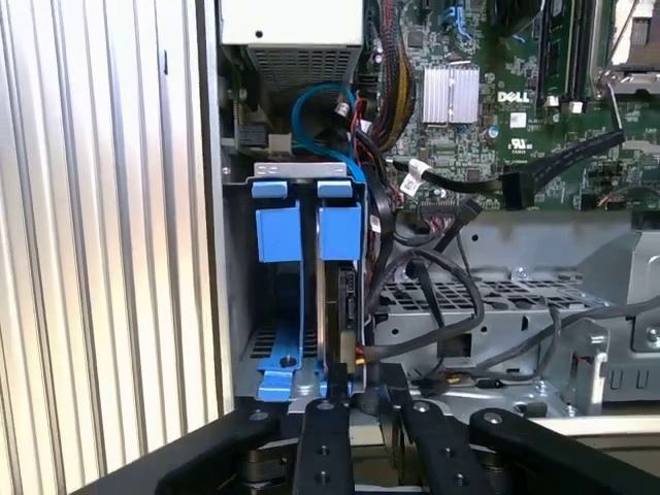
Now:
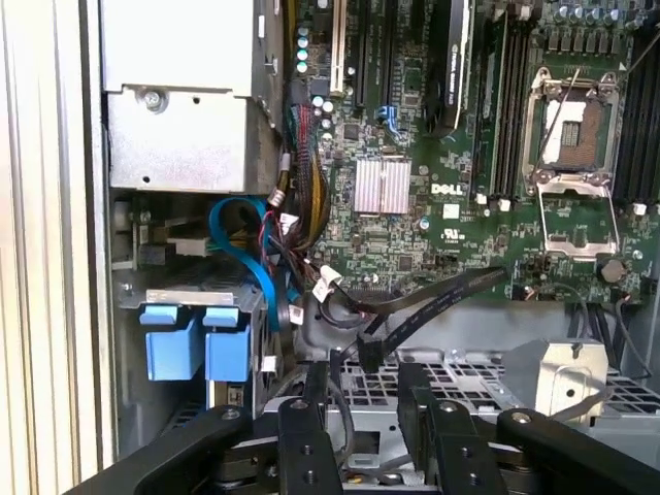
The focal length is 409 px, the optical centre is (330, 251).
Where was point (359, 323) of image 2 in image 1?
[430, 239]
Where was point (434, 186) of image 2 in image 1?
[501, 94]
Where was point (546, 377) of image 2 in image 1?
[639, 268]
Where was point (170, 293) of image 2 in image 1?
[280, 166]
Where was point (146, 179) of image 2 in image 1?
[259, 34]
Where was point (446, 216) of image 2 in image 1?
[513, 125]
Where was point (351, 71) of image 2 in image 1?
out of view
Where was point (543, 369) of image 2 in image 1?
[636, 260]
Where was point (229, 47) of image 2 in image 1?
out of view
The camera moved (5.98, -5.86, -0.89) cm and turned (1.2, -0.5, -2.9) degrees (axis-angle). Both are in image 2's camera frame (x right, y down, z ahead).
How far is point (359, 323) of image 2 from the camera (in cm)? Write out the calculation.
In image 1: (430, 239)
Lens distortion: small
With the camera's turn undone = (430, 239) rotated by (-1.2, 0.5, 2.9) degrees = (434, 253)
Disparity in x = 434 - 359 = 75 px
Pixels from centre = 434 - 330 = 104 px
Depth = (focal length · move right - pixels from centre · move ahead) / disparity = (409 · 5.98 - 104 · (-0.89)) / 75 = (2445.82 - (-92.56)) / 75 = 2538.38 / 75 = 33.8 cm
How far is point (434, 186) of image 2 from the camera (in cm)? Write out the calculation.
In image 1: (501, 94)
Lens distortion: small
With the camera's turn undone = (501, 94) rotated by (-1.2, 0.5, 2.9) degrees = (511, 112)
Disparity in x = 511 - 434 = 77 px
Pixels from centre = 511 - 330 = 181 px
Depth = (focal length · move right - pixels from centre · move ahead) / disparity = (409 · 5.98 - 181 · (-0.89)) / 77 = (2445.82 - (-161.09)) / 77 = 2606.91 / 77 = 33.9 cm
